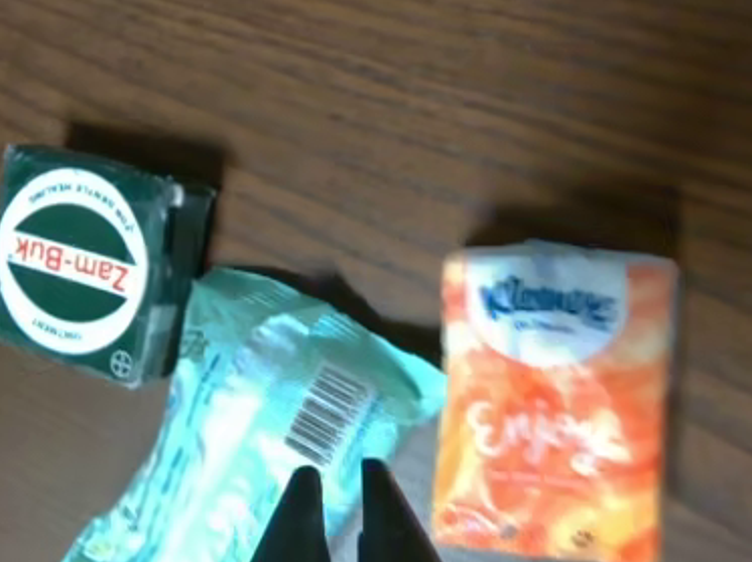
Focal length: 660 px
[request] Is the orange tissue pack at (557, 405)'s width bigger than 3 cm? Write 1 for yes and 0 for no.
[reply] 1
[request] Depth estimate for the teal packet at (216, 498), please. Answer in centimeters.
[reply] 17.5 cm
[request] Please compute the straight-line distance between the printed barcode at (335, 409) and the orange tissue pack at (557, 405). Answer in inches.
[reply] 2.2 in
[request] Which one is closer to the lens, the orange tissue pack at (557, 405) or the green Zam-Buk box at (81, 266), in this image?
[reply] the orange tissue pack
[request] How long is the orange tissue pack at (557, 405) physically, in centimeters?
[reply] 7.3 cm
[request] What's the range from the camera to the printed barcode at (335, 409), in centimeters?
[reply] 17.0 cm
